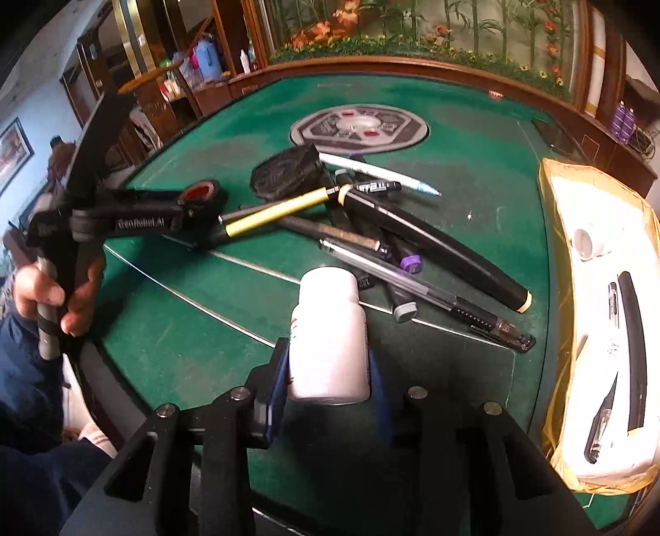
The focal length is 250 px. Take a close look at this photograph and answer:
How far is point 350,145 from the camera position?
268 millimetres

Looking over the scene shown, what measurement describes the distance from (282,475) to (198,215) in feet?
0.65

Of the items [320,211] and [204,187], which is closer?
[320,211]

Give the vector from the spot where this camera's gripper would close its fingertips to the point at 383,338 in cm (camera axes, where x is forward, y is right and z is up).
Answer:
(0.8, 2.9, 0.2)

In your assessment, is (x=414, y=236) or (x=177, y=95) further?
(x=177, y=95)

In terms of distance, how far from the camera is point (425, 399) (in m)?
0.07

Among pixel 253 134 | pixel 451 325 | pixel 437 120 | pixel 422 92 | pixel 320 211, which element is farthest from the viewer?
pixel 422 92

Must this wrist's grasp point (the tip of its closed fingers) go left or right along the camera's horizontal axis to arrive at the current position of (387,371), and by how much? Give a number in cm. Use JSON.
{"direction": "right", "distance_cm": 2.2}

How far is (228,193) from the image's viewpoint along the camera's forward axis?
9.63 inches

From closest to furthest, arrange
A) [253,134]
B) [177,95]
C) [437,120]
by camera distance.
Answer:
[437,120], [253,134], [177,95]

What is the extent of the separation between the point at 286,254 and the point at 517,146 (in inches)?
13.91

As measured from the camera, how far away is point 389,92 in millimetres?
407

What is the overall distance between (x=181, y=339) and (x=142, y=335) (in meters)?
0.05

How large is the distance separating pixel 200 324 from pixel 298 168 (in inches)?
5.44

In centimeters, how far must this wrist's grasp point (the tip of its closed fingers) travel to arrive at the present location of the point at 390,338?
3.4

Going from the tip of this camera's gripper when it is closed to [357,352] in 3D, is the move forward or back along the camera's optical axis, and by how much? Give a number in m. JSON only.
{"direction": "back", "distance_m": 0.028}

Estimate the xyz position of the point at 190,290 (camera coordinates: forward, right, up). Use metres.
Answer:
(0.176, -0.107, -0.010)

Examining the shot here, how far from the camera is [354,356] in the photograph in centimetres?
9.9

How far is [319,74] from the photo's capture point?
1.927 feet

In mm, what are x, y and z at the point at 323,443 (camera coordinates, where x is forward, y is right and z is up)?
(108, -3, -84)

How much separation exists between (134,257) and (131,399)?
0.523 feet

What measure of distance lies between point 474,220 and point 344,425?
0.583ft

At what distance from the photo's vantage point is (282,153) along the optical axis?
208 mm

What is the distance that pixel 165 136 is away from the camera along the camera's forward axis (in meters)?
0.88

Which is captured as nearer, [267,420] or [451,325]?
[267,420]

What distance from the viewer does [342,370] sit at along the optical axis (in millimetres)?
94

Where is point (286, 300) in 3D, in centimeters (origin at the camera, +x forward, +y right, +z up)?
(16.0, -2.7, -1.5)
